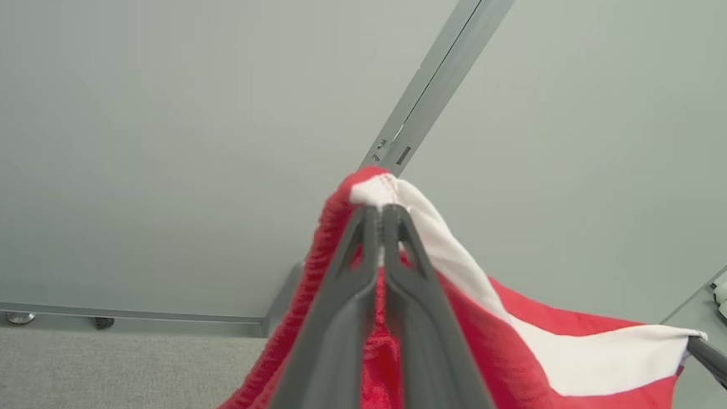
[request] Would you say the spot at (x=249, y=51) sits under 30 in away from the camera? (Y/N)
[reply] Y
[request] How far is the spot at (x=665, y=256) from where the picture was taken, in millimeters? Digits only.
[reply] 1121
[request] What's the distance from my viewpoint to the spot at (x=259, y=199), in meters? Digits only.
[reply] 0.620
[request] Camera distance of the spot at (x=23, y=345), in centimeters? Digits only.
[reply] 28.1
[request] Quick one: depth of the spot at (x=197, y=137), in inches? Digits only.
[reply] 20.8
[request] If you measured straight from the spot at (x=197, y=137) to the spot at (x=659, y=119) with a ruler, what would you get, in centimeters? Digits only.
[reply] 82.1
